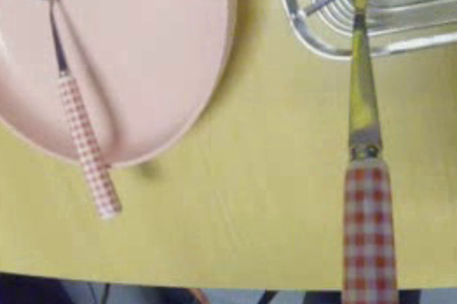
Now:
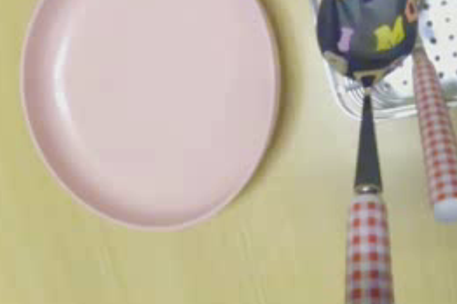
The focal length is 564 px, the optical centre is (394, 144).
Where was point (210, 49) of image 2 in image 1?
out of view
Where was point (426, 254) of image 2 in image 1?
[422, 197]
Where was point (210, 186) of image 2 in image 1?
[165, 114]
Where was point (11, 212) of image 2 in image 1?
out of view
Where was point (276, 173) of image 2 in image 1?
[240, 91]
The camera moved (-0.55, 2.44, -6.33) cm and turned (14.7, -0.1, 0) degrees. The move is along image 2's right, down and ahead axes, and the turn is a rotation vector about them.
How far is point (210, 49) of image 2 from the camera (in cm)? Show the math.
Match in image 1: out of view, so can't triangulate
Estimated depth ≈ 33.7 cm
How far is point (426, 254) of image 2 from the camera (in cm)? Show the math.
Match in image 1: (422, 197)
Lens distortion: too large to triangulate
Estimated depth ≈ 34.3 cm
